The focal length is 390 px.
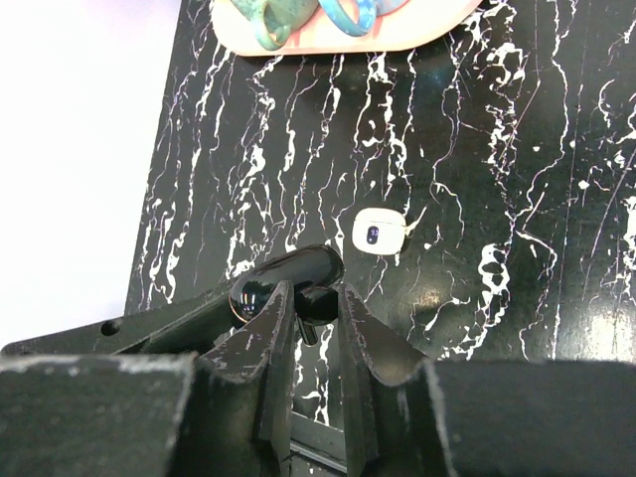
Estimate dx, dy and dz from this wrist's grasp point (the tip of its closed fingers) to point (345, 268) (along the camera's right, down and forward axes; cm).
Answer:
(2.7, 0.8, 26.7)

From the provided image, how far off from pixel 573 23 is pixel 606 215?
0.171m

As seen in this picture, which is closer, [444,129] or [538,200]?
[538,200]

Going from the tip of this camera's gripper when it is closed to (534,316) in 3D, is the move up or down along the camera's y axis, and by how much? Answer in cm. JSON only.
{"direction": "down", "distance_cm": 4.1}

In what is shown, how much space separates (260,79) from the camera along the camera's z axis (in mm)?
527

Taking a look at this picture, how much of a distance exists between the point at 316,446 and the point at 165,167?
18.17 inches

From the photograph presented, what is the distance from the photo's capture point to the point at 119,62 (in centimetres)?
62.0

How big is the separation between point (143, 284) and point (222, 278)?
0.171 m

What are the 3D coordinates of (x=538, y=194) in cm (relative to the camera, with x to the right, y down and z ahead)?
(18.4, -4.1, 32.9)

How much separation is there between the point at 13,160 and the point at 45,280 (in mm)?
172

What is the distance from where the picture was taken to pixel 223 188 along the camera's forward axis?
0.536 metres

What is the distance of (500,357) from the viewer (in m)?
0.326

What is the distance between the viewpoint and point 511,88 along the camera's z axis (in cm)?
35.2

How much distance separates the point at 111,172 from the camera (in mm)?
623

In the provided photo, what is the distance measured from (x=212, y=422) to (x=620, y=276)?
1.128 ft

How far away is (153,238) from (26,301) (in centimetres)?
18.9

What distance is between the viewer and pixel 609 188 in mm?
302

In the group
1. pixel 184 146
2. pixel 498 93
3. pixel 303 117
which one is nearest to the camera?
pixel 498 93

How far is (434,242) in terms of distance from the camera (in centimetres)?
37.0

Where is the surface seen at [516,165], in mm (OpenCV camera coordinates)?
(171, -68, 341)

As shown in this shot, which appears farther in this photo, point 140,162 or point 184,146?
point 140,162

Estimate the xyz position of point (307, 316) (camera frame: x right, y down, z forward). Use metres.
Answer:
(-0.006, 0.028, 0.151)

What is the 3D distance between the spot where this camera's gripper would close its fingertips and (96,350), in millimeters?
103

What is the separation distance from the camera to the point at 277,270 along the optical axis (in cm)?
16.2

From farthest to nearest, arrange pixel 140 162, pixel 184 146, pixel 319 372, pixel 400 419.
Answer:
pixel 140 162 → pixel 184 146 → pixel 319 372 → pixel 400 419

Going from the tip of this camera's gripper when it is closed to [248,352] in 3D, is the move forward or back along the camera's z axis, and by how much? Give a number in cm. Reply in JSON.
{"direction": "back", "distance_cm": 6.7}

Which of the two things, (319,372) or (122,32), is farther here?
(122,32)
